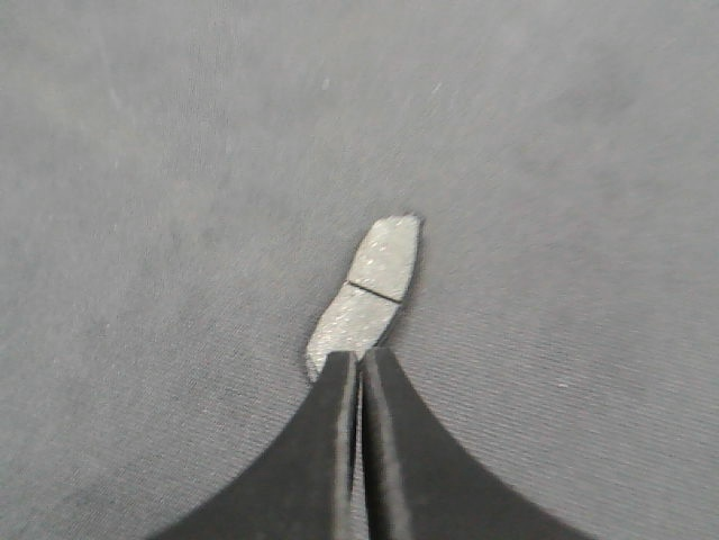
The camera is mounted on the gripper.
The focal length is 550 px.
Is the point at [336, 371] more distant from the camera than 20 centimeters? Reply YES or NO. NO
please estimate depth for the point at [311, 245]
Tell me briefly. I'd estimate 31.7 centimeters.
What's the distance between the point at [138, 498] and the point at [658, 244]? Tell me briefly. Approximately 29.7 centimeters.
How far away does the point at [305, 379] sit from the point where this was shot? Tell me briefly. Looks like 28.9 centimeters.
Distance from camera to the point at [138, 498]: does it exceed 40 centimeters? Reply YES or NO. NO
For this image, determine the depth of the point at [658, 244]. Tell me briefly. The camera is 29.8 centimeters from the point at [658, 244].
